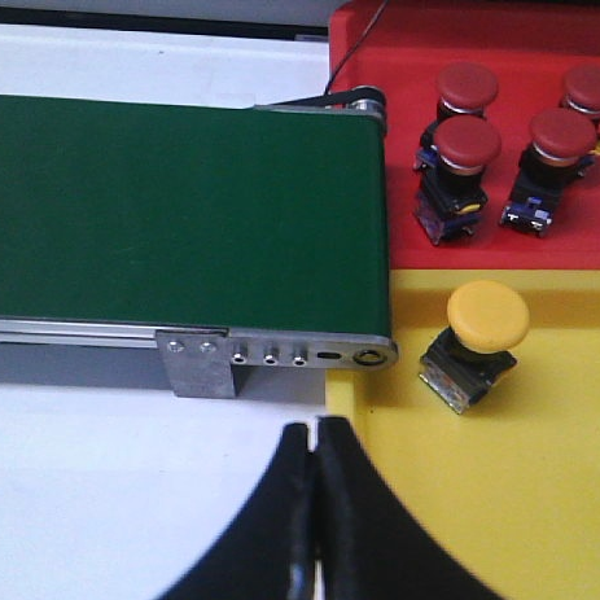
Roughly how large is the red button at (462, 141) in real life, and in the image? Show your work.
Physical span ≈ 3.6 cm
Edges: (434, 141), (500, 141)
Apparent span = 500 - 434 = 66 px
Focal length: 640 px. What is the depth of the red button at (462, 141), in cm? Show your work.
Distance = focal length × physical span / apparent span = 640 × 3.6 / 66 = 34.9 cm
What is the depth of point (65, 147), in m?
0.35
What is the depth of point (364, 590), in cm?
6.5
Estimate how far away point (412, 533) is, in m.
0.08
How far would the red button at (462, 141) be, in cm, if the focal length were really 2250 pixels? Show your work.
Distance = focal length × physical span / apparent span = 2250 × 3.6 / 66 = 122.7 cm
